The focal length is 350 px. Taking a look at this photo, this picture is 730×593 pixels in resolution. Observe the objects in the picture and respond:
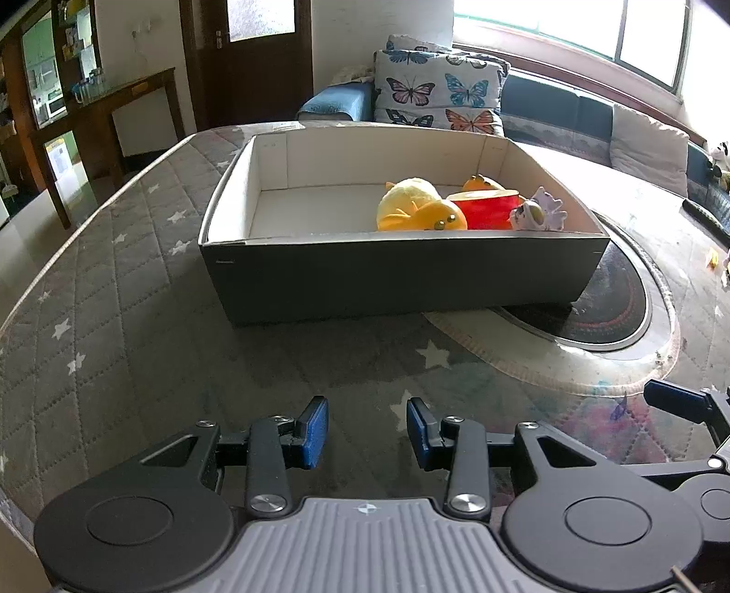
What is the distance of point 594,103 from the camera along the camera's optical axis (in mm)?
1386

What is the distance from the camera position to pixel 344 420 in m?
0.183

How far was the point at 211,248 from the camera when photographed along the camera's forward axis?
17.7 centimetres

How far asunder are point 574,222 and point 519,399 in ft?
0.525

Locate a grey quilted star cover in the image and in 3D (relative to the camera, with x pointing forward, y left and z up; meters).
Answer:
(113, 321), at (0.233, 0.213, -0.016)

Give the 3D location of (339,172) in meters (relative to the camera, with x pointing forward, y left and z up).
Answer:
(0.347, 0.027, 0.132)

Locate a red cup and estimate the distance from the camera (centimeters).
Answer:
[486, 210], 22.4 centimeters

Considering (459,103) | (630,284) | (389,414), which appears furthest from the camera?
(459,103)

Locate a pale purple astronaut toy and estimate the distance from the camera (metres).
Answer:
(537,215), 0.196 metres

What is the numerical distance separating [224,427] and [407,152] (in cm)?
30.7

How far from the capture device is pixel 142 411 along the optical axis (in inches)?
7.05

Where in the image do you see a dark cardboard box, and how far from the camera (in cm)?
(403, 275), 20.6 cm

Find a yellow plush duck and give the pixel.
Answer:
(419, 212)

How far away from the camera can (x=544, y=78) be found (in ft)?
5.077

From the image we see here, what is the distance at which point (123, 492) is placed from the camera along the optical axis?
5.0 cm

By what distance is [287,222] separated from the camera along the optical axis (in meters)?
0.310

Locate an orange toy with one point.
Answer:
[482,183]

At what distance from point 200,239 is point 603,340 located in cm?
29.9

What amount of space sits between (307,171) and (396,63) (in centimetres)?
139.6

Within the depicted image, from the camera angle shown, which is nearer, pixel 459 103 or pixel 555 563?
pixel 555 563

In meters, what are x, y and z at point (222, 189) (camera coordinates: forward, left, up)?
(0.223, 0.101, 0.078)

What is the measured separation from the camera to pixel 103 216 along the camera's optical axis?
36.8 cm

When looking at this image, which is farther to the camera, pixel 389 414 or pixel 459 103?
pixel 459 103
